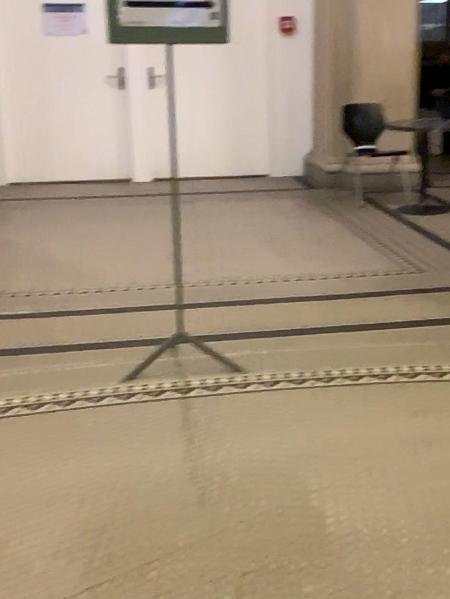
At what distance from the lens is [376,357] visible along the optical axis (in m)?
4.47

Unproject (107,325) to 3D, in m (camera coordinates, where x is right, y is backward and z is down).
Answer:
(-0.59, -4.98, 0.13)

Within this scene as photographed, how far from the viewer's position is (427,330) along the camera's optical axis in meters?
4.82

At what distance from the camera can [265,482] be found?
331 cm

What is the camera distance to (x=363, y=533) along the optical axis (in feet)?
9.70

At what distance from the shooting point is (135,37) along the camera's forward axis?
13.3ft

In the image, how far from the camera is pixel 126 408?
13.1ft

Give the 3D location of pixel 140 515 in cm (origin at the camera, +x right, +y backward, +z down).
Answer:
(-27, -312, 69)

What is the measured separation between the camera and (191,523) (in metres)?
3.05

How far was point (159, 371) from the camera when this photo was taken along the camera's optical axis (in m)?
4.38

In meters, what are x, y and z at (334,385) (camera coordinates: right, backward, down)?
(0.47, -4.17, 0.37)

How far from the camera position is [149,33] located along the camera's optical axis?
4079mm
